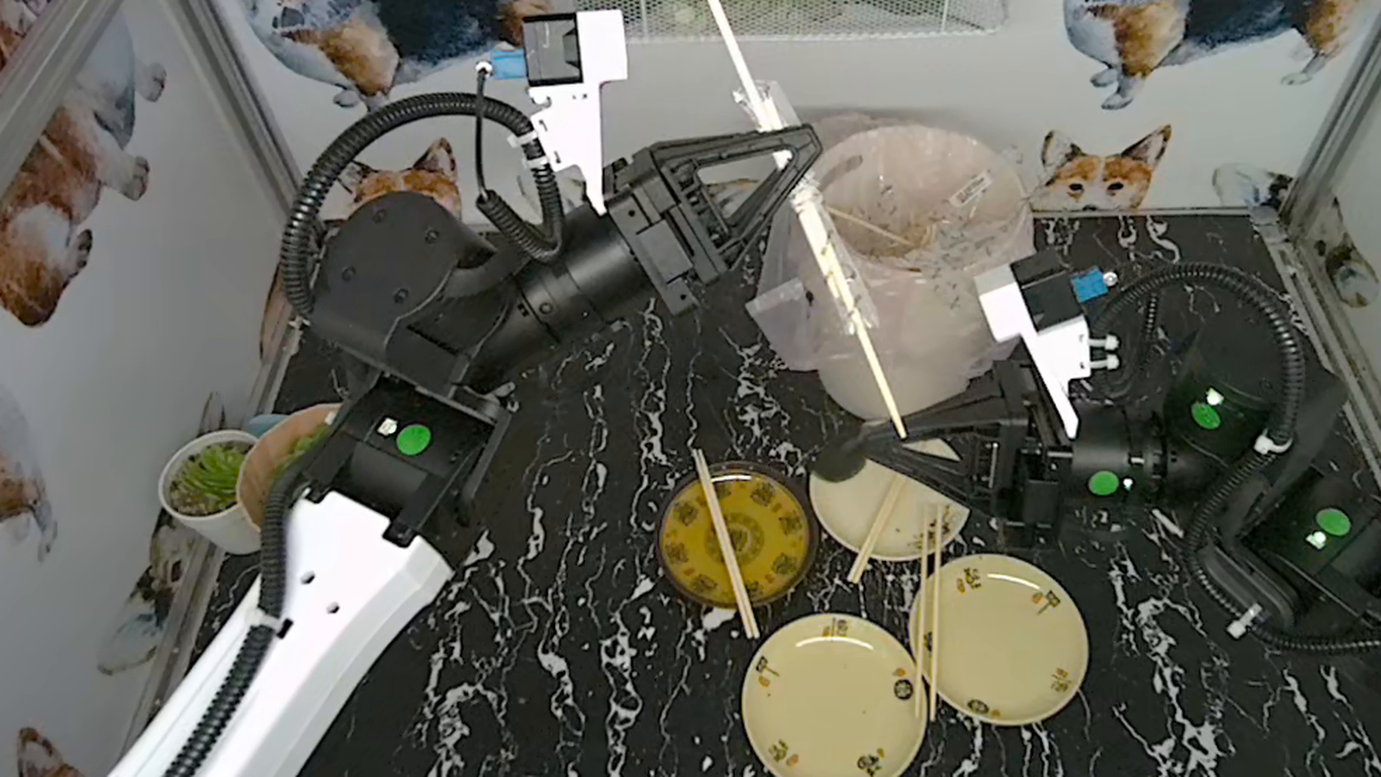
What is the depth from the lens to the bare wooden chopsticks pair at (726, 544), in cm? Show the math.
Actual size ≈ 19.6 cm
Edge pixels: (695, 446), (756, 641)
Size in pixels = √((756 - 695)² + (641 - 446)²) = 204 px
Focal length ≈ 1050 px
Depth = focal length × actual size / size in pixels = 1050 × 19.6 / 204 = 100.9 cm
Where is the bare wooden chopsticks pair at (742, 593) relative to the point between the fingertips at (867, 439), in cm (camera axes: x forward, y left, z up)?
33.7, 7.7, -17.6
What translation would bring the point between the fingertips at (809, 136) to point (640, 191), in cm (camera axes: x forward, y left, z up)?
-4.9, 7.7, -3.2
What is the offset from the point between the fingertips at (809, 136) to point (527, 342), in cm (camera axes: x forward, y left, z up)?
-1.4, 13.4, -10.0
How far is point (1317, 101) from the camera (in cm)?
116.5
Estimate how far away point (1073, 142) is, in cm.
120.9
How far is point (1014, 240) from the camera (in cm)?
88.9
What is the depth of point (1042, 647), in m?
0.907
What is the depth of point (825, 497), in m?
0.992
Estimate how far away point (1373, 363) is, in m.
1.167
